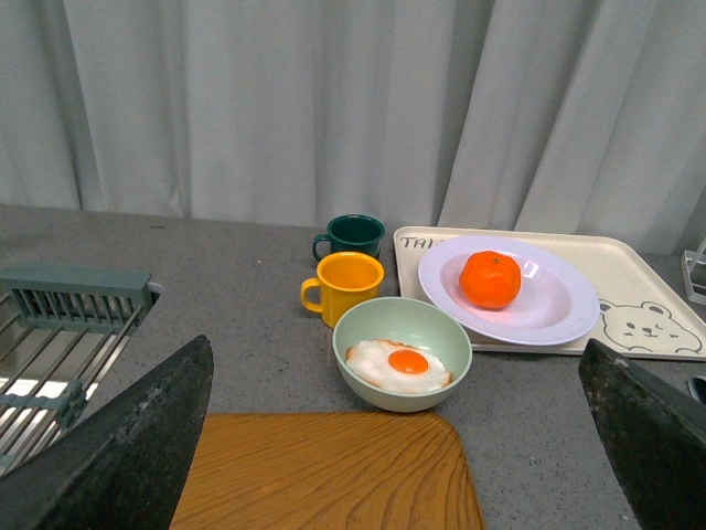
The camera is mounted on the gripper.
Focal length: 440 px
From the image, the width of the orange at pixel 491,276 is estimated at 2.8 in.
